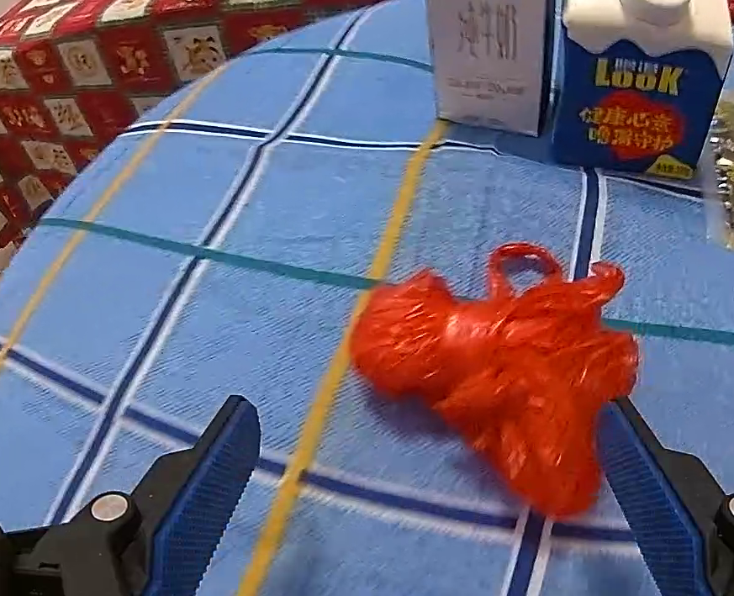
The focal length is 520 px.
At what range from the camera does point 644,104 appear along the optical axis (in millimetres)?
189

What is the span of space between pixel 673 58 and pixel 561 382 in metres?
0.14

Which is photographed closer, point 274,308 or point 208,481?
point 208,481

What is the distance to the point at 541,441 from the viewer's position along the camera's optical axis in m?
0.12

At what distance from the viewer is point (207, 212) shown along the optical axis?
237 mm

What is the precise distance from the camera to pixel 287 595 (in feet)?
0.47

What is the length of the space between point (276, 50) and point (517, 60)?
17.2cm

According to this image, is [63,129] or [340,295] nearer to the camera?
[340,295]

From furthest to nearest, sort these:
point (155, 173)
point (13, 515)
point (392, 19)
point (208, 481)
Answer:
point (392, 19) → point (155, 173) → point (13, 515) → point (208, 481)

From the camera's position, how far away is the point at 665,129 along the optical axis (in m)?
0.20

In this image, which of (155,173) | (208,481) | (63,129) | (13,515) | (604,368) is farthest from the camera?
(63,129)

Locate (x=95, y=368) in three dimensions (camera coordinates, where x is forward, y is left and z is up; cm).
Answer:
(19.7, 11.5, -3.1)

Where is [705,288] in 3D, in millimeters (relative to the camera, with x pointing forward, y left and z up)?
(173, -133, 2)

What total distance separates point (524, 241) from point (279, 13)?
413 millimetres

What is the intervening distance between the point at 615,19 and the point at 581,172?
0.233 feet

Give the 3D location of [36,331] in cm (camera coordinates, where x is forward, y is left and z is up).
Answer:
(21.1, 15.8, -1.8)

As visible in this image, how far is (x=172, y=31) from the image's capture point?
1.681 ft

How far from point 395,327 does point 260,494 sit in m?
0.07

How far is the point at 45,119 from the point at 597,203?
0.84 metres

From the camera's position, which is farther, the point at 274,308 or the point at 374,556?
the point at 274,308

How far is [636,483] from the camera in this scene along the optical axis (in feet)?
0.28

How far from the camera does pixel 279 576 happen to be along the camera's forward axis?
0.15 metres

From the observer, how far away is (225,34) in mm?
505
